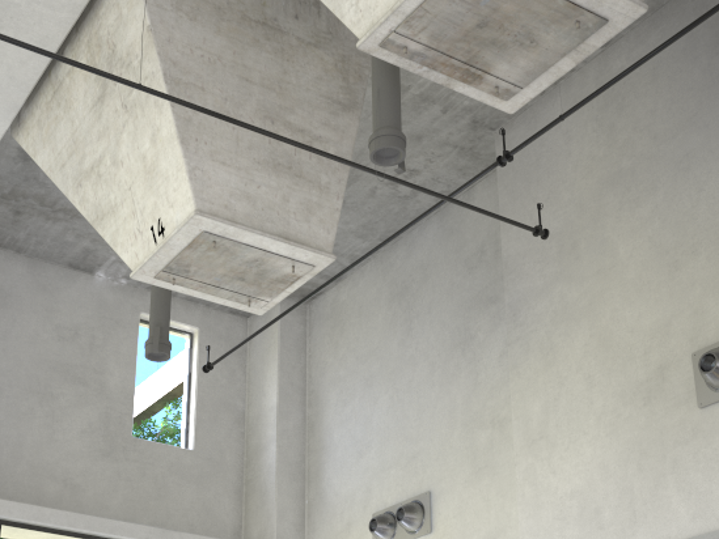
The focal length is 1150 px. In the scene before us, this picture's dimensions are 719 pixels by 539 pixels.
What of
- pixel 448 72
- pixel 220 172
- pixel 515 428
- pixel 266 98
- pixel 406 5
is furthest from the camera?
pixel 515 428

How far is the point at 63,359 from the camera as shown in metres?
13.9

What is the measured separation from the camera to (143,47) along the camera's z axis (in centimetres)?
884

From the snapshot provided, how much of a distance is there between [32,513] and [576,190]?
6.48 metres

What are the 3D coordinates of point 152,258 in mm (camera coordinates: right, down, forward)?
(-1575, -90, 8757)

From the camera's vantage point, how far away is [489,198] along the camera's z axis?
1279cm

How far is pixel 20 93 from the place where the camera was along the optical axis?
1024 centimetres

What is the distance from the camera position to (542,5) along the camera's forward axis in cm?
673

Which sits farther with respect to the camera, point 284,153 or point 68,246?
point 68,246

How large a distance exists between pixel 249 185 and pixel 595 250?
3.43 meters

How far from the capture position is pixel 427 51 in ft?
23.0

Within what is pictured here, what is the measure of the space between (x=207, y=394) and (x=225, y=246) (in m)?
6.59

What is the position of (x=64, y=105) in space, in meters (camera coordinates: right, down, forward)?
(-2.53, -1.41, 9.95)

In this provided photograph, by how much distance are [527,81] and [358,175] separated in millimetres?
5677

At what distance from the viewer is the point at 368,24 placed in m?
6.95

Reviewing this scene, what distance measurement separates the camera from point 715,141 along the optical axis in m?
9.72

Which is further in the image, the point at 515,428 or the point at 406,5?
the point at 515,428

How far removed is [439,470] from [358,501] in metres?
1.48

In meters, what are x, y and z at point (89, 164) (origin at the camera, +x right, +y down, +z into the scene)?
(-2.24, -0.88, 9.59)

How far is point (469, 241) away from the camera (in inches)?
506

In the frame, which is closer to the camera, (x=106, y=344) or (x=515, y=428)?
(x=515, y=428)

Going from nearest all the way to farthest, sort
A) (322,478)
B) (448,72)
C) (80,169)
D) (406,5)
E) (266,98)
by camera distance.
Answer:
1. (406,5)
2. (448,72)
3. (266,98)
4. (80,169)
5. (322,478)

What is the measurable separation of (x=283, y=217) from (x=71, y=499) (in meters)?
6.06
